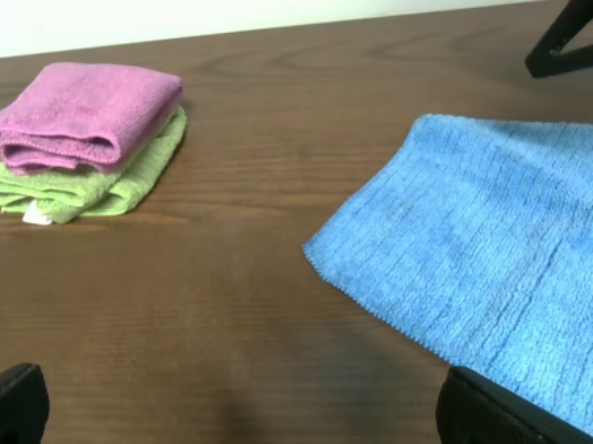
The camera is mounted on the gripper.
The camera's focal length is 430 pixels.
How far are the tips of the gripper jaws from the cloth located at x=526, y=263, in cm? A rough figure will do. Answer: My estimate: 25 centimetres.
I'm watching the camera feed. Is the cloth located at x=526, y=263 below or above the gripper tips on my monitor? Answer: In the photo, the cloth located at x=526, y=263 is above the gripper tips.
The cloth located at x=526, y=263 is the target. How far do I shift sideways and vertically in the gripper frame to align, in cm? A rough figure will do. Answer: The gripper should go 18 centimetres right and 6 centimetres down.
